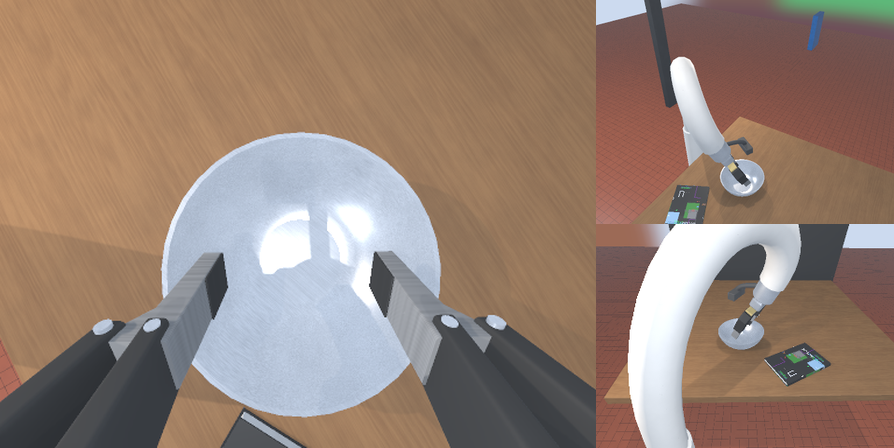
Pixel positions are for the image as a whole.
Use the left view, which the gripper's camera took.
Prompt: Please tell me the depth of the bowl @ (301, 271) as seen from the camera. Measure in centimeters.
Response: The bowl @ (301, 271) sits about 17.3 cm away.

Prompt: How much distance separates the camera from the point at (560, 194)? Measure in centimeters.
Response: The point at (560, 194) sits about 18.9 cm away.

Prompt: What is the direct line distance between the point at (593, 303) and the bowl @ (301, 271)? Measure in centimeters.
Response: Best guess: 24.8 cm.

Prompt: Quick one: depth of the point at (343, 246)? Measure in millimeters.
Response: Approximately 175 mm.

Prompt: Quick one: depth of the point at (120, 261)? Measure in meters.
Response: Depth: 0.175 m.

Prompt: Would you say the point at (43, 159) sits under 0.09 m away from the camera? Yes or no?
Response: No

